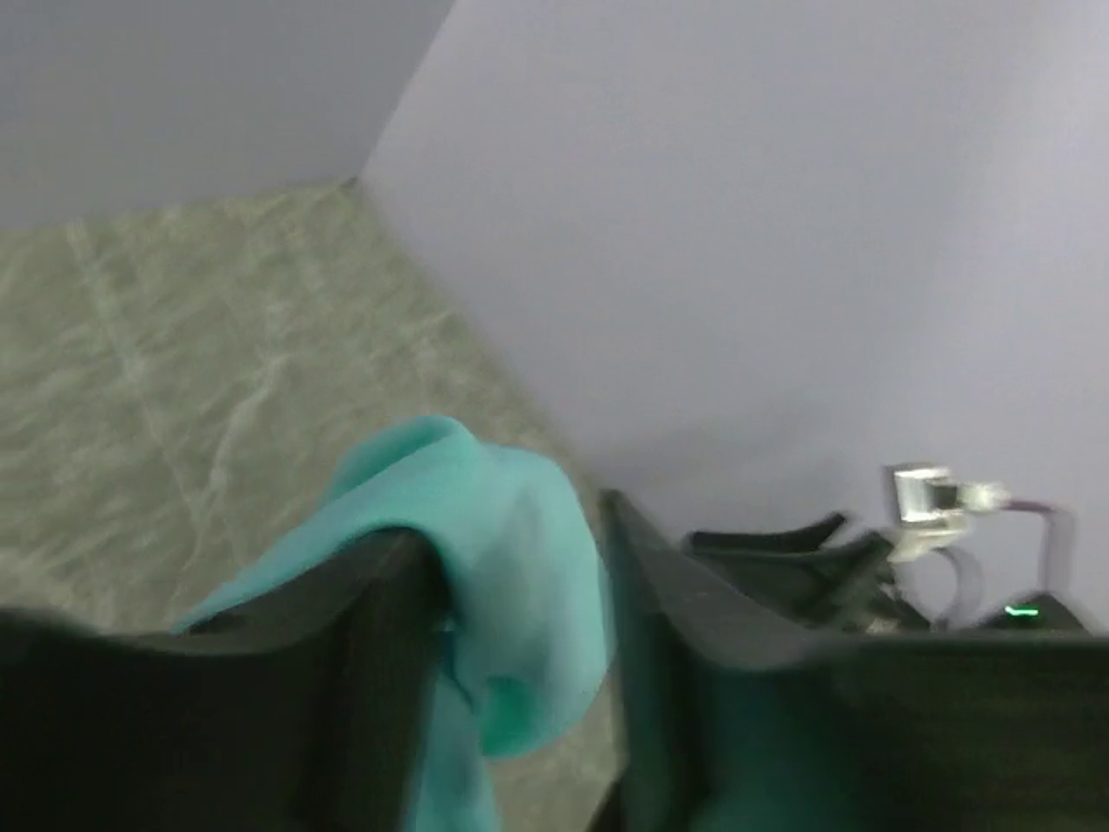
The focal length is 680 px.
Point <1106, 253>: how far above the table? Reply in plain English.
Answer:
It's 0.543 m up.
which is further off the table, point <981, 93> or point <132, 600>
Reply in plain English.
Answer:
Point <981, 93> is higher.
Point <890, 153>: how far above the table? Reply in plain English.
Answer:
It's 0.482 m up.
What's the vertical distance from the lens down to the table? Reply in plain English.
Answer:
It's 0.544 m up.
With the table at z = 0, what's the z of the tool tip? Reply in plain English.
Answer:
The tips are 0.440 m up.
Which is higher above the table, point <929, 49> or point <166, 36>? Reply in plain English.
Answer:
Point <929, 49> is higher.
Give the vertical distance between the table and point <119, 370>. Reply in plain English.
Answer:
Its height is 0.000 m.
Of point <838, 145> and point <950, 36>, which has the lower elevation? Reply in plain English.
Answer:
It's point <838, 145>.
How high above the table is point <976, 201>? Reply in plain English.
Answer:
It's 0.504 m up.
